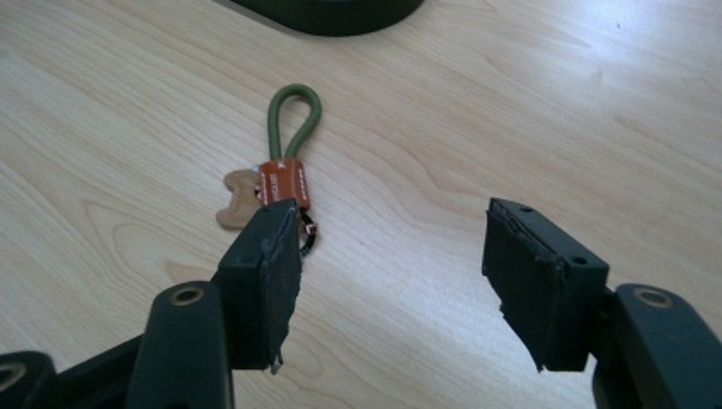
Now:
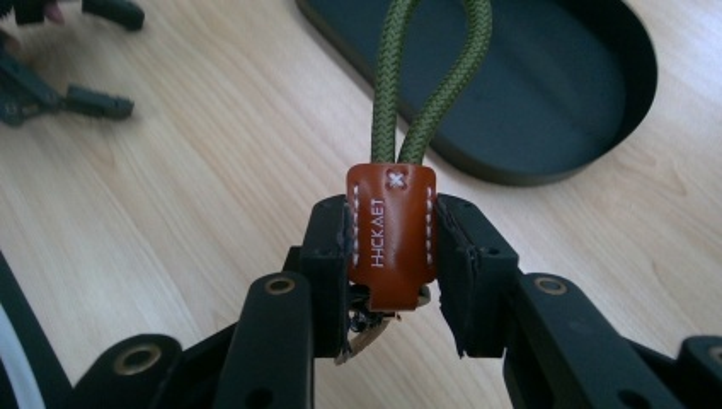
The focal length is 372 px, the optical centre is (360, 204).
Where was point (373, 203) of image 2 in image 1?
moved
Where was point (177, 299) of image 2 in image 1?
[40, 199]
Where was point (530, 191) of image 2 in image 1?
[375, 35]
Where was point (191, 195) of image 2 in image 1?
[50, 109]
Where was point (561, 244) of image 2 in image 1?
[411, 63]
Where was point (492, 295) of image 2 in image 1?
on the gripper
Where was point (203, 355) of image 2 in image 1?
on the gripper
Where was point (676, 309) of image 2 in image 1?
[516, 84]
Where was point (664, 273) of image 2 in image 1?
[499, 63]
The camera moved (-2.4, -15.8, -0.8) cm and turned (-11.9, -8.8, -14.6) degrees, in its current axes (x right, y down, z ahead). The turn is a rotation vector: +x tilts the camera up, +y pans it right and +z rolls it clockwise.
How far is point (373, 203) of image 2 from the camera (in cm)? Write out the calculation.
In image 1: it moved, so can't triangulate
Estimated depth ≈ 9.1 cm
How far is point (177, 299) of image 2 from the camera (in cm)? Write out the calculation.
In image 1: (40, 199)
Lens distortion: small
With the camera's turn undone = (40, 199) rotated by (11.9, 8.8, 14.6) degrees = (137, 57)
Disparity in y = 57 − 299 = -242 px
Pixels from centre = 57 − 204 = -147 px
Depth = (focal length × move down − pixels from centre × move ahead) ÷ disparity = (372 × (-15.8) − (-147) × (-0.8)) ÷ (-242) = (-5877.6 − 117.6) ÷ (-242) = -5995.2 ÷ (-242) = 24.8 cm
